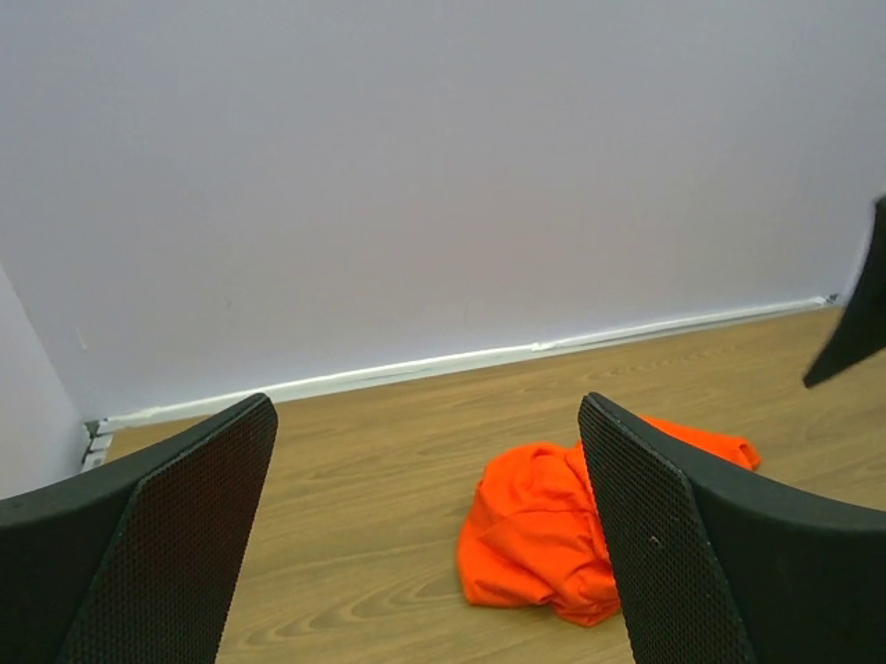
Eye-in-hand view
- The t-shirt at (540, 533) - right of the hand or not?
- Yes
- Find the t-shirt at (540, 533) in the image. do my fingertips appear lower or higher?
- The fingertips are higher in the image.
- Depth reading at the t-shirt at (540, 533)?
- Depth: 46.2 centimeters.
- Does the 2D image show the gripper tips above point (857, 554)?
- Yes.
